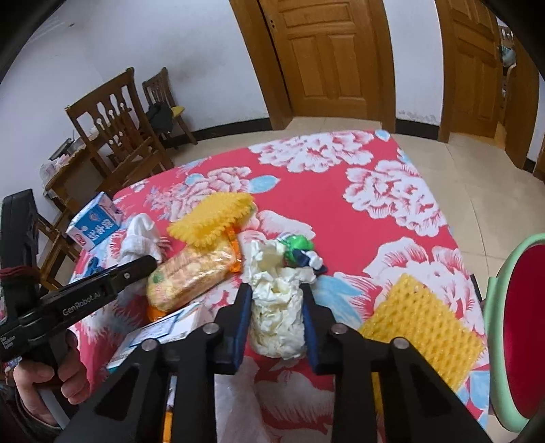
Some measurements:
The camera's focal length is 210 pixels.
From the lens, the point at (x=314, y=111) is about 156 cm away.
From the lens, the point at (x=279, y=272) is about 13 cm away.
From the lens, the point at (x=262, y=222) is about 20 cm away.
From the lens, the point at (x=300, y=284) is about 12 cm away.
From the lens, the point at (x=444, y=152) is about 98 cm away.
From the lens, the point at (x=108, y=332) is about 16 cm away.
